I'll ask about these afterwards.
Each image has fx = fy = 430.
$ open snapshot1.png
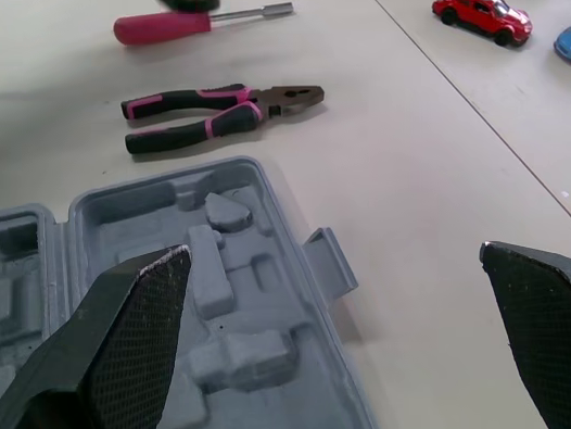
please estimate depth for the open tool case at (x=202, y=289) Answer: 23.1 centimetres.
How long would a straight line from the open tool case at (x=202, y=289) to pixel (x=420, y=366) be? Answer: 12.0 centimetres.
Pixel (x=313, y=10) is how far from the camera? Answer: 43.4 centimetres.
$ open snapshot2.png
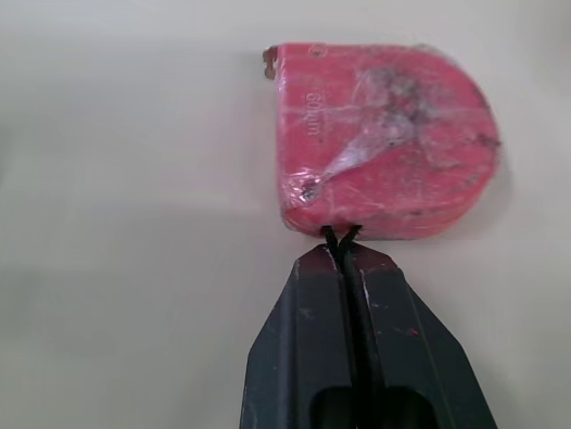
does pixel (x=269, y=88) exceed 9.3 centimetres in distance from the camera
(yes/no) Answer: Yes.
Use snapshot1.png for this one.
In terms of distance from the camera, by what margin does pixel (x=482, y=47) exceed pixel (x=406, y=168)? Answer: 9.7 centimetres.
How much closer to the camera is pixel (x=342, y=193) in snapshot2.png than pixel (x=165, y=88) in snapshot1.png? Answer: 26.8 centimetres.
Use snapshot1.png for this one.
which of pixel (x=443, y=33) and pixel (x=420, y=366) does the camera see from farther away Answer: Pixel (x=443, y=33).
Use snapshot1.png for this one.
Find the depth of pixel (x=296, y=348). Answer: 21.5 centimetres.
